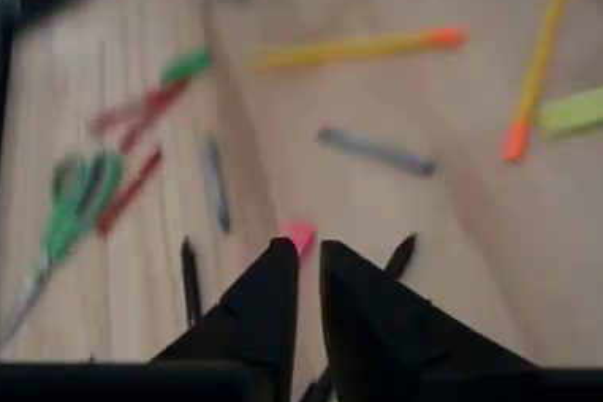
[INFO] end effector advance needed to reach the black pen at (192, 285): 210 millimeters
[INFO] end effector advance needed to reach the pink eraser: 211 millimeters
[INFO] sideways move to the black pen at (192, 285): Left 65 millimeters
